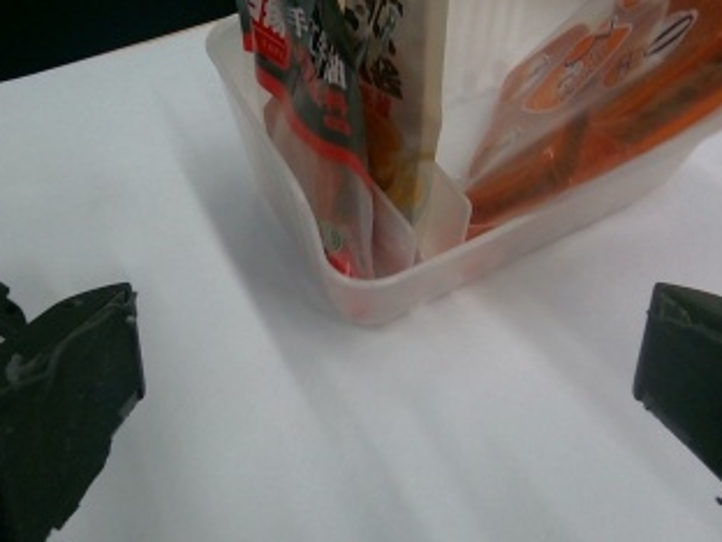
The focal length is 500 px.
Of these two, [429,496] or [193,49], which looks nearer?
[429,496]

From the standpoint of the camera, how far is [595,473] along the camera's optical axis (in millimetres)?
209

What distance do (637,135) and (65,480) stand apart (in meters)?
0.202

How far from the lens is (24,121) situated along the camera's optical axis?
1.096 feet

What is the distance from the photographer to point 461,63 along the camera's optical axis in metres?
0.329

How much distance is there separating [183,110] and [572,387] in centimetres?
29.3

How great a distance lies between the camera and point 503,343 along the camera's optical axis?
242mm

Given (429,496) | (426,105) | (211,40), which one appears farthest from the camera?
(211,40)

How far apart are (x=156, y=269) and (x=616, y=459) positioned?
236mm

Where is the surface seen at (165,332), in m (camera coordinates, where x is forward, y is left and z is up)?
(0.244, 0.096, -0.030)

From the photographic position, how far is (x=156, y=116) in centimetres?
33.6

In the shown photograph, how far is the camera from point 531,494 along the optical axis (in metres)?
0.205

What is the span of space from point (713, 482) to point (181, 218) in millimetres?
283

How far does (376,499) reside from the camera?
0.668ft

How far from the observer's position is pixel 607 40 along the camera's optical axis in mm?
233

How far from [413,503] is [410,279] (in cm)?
9.0

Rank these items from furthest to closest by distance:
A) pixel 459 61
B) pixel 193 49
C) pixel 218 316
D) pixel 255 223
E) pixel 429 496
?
pixel 193 49
pixel 459 61
pixel 255 223
pixel 218 316
pixel 429 496

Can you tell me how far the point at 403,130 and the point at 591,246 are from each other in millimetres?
145

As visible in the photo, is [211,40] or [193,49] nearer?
[211,40]

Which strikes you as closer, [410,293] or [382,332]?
[410,293]

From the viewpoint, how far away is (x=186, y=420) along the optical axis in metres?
0.220

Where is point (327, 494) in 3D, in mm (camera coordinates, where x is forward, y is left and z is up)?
(204, 14, -91)

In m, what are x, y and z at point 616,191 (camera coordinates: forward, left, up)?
(0.254, -0.127, 0.040)
